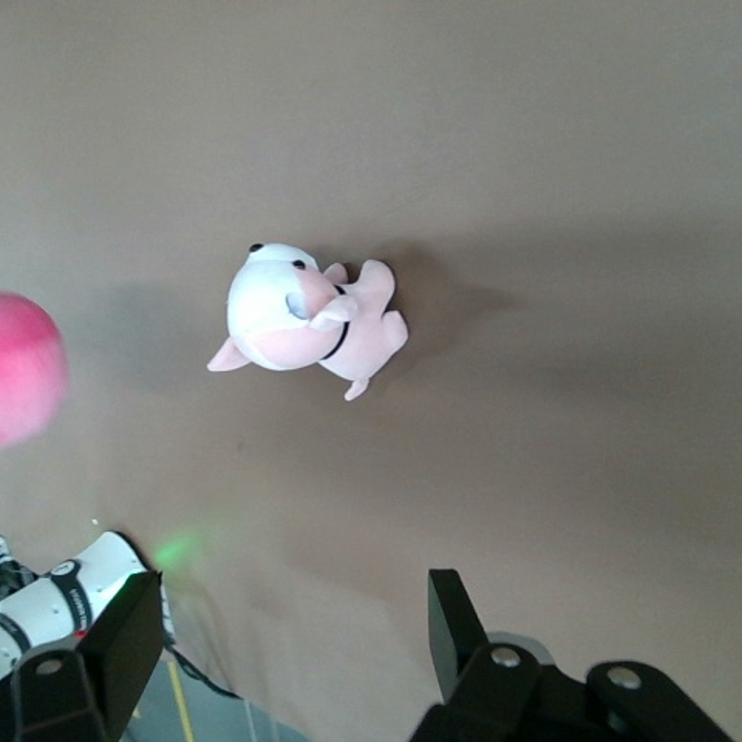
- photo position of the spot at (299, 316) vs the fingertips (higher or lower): higher
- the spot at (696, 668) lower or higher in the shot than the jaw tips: lower
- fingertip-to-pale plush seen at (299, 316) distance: 13.9 inches
